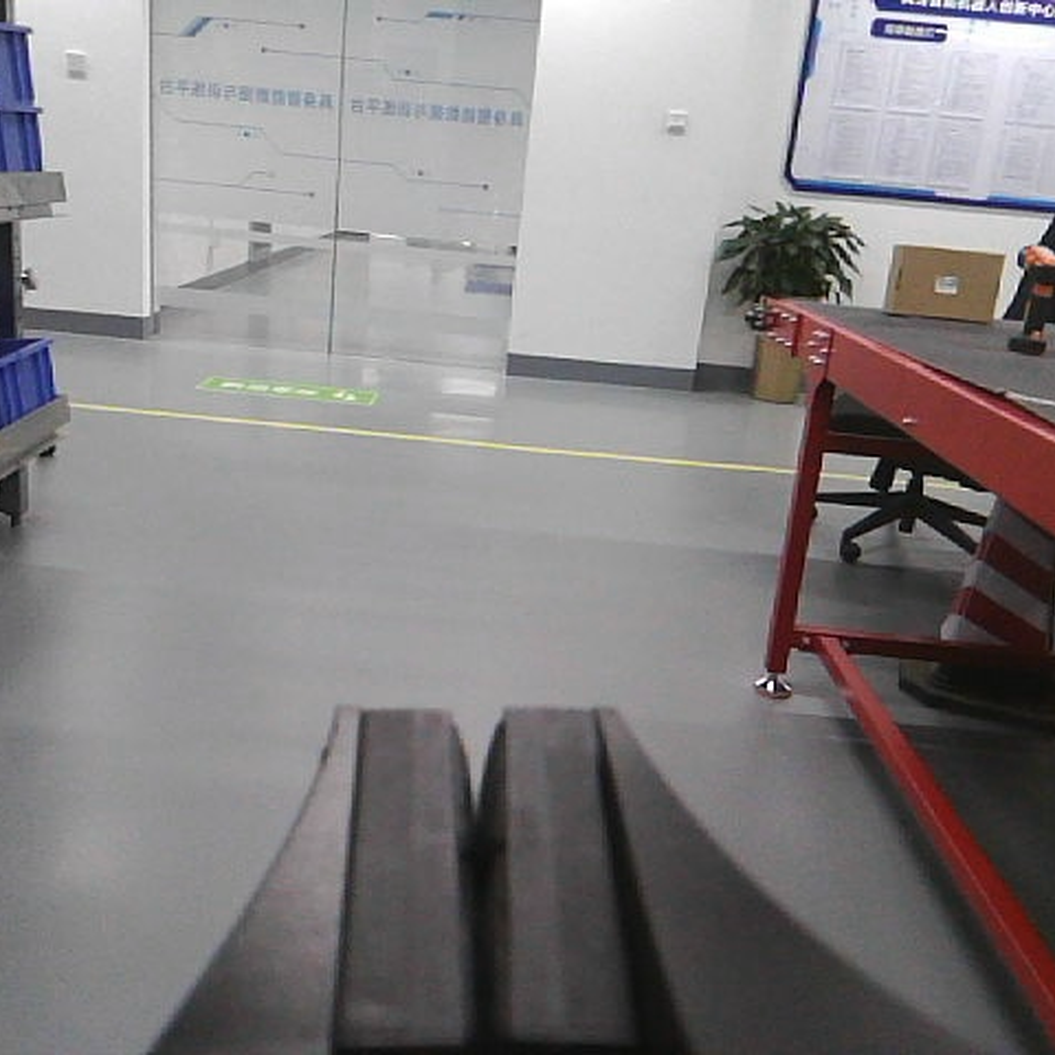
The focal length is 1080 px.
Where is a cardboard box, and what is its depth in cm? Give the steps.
Location: (939, 284)
Opposite edges: (889, 278), (998, 288)
Apparent size = √((998 − 889)² + (288 − 278)²) = 109 px
Actual size ≈ 25.0 cm
Depth = focal length × actual size ÷ apparent size = 1080 × 25.0 ÷ 109 = 247.7 cm
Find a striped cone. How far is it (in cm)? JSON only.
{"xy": [1001, 605], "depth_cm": 227.0}
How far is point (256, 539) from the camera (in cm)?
288.3
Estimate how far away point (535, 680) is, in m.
2.250
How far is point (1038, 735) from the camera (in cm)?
220.4
